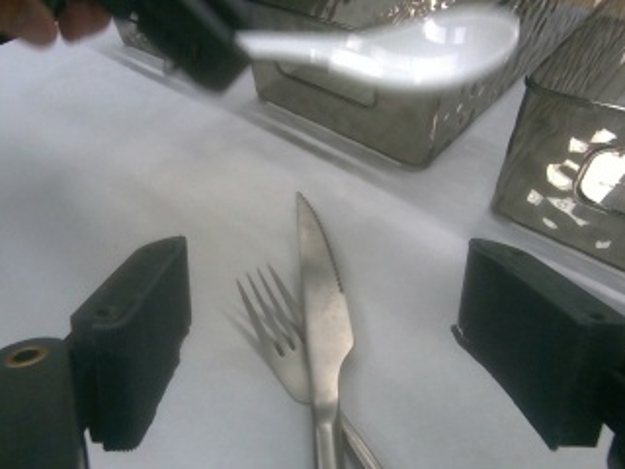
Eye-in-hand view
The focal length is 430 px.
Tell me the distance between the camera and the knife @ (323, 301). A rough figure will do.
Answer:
191mm
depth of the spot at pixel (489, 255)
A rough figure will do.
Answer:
89mm
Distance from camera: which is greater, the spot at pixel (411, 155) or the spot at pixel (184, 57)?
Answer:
The spot at pixel (411, 155)
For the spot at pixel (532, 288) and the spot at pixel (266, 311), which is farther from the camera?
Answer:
The spot at pixel (266, 311)
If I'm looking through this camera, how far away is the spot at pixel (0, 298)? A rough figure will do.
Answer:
222mm
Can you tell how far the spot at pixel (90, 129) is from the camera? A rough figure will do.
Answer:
321mm
